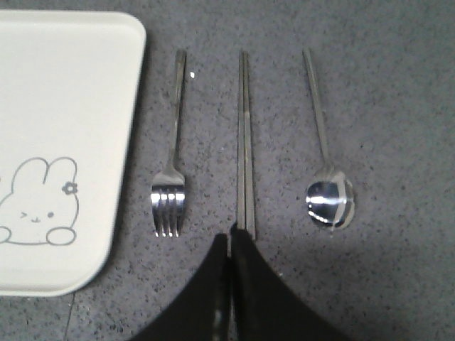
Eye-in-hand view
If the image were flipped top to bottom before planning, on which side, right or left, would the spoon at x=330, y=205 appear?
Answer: right
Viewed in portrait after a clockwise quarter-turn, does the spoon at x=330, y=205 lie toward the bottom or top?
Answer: bottom
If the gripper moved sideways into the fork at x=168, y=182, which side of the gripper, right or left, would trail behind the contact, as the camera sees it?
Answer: right
